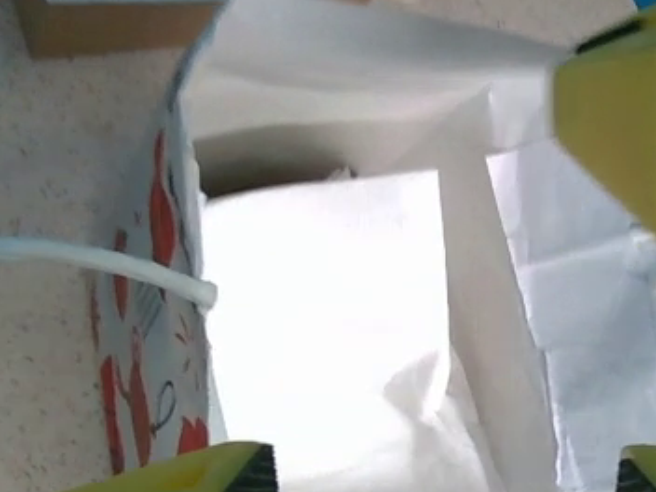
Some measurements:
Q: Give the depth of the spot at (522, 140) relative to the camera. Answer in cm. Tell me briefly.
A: The spot at (522, 140) appears at a camera distance of 23.1 cm.
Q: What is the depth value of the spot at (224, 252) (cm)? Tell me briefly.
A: The camera is separated from the spot at (224, 252) by 22.6 cm.
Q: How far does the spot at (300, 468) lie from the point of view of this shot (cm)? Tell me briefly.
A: The estimated depth of the spot at (300, 468) from the camera is 26.5 cm.
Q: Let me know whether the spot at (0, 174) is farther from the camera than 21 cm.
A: yes
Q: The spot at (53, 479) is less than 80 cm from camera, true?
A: yes
